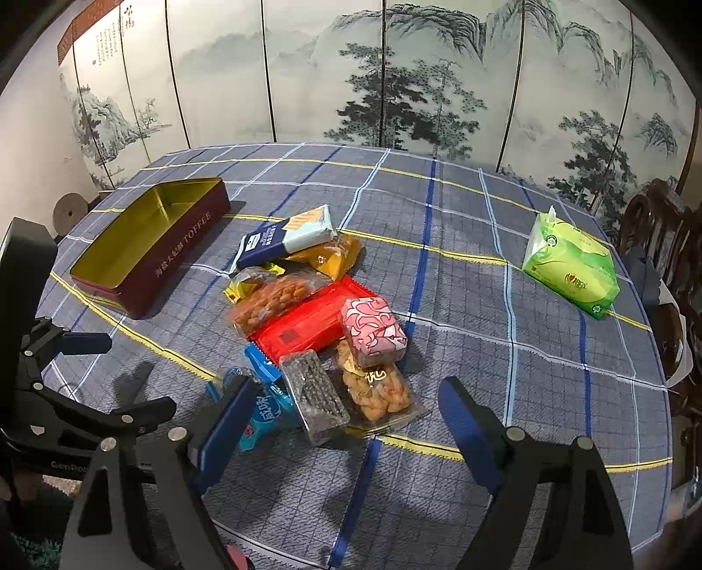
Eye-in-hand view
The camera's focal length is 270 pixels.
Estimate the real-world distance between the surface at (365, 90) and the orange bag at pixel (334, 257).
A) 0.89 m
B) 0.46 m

A

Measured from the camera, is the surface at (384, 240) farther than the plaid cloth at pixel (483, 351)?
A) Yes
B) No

A

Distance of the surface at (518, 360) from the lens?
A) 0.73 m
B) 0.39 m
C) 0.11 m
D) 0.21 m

D

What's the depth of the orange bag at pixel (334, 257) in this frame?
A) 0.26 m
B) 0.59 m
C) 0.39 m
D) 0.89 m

A

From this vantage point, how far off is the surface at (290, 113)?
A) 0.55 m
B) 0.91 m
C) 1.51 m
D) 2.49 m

B

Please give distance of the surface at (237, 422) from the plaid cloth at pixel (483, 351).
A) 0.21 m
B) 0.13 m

A

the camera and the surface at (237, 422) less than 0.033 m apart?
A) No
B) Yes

A

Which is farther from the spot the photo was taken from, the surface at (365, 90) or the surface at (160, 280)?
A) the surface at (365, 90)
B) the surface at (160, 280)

A

